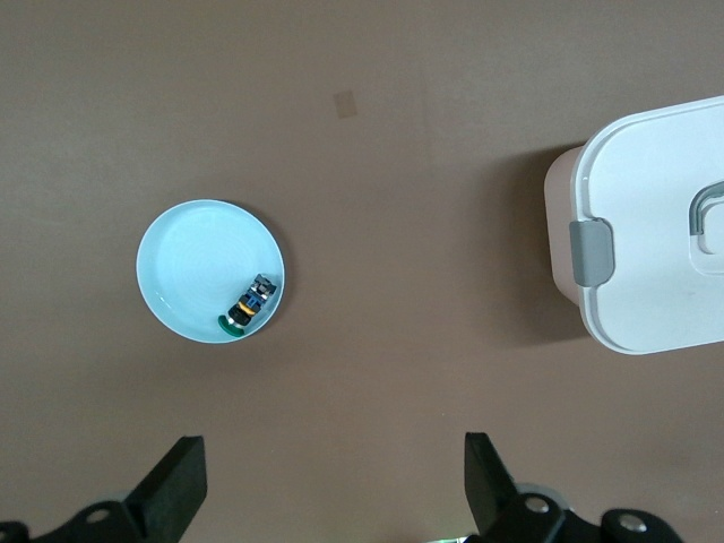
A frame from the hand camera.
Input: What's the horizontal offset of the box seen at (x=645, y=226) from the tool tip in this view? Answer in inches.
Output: right 10.8 inches
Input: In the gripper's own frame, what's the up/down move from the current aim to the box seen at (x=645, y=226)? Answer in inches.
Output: up 3.4 inches
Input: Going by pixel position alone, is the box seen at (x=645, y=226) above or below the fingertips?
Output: above
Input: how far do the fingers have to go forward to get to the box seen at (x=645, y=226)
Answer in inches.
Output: ~10.1 inches
